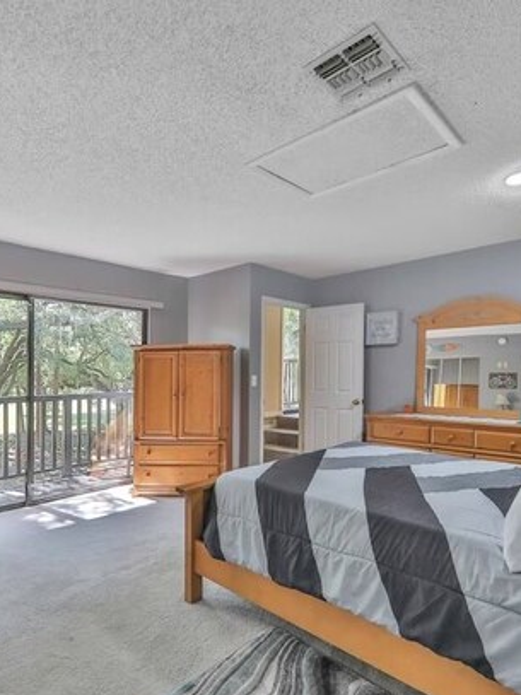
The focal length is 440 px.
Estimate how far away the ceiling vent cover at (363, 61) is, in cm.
156.7
